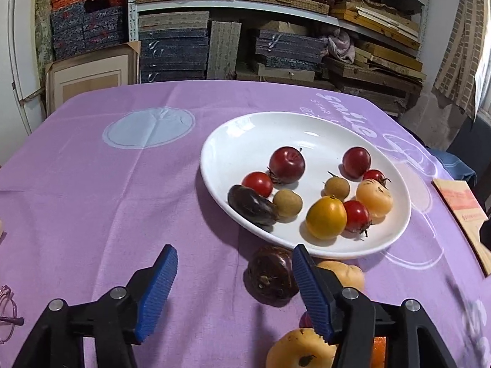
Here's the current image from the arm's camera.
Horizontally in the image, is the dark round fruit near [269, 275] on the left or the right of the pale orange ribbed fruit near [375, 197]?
left
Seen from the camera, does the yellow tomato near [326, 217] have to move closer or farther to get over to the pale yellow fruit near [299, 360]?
closer
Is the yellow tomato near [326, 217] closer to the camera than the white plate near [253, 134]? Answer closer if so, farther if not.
closer
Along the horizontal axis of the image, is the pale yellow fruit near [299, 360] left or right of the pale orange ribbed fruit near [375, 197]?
left
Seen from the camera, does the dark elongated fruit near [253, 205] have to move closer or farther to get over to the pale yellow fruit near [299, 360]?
closer
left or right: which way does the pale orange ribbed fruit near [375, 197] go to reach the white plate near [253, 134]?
left
